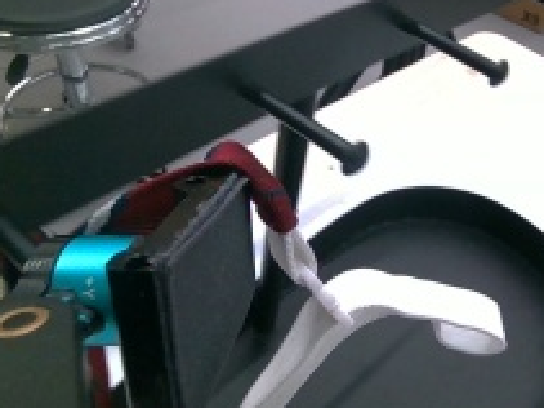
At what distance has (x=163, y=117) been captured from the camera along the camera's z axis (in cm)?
13.8

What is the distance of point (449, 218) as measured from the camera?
350 mm

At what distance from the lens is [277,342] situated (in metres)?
0.30

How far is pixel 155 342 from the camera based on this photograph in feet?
0.24

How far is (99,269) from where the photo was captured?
7.7 cm

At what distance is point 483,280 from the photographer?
1.072ft

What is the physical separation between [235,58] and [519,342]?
242mm

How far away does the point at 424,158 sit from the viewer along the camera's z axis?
42.4cm

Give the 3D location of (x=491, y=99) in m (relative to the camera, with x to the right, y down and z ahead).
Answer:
(0.198, -0.095, 0.479)

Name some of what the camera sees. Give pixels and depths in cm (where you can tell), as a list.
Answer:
- black peg rack (217, 102): 14.6 cm
- white strap (346, 311)

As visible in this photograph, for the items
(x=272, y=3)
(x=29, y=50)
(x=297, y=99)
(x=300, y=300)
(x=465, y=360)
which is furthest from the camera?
(x=272, y=3)

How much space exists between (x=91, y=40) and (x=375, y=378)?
86.5cm

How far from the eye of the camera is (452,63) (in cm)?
52.1

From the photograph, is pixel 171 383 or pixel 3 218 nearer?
pixel 171 383

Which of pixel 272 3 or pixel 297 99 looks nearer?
pixel 297 99

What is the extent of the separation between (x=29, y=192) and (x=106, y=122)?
0.068 ft

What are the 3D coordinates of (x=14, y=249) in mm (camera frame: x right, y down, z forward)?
(-49, 8, 119)

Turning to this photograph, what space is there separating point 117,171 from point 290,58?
2.16 inches
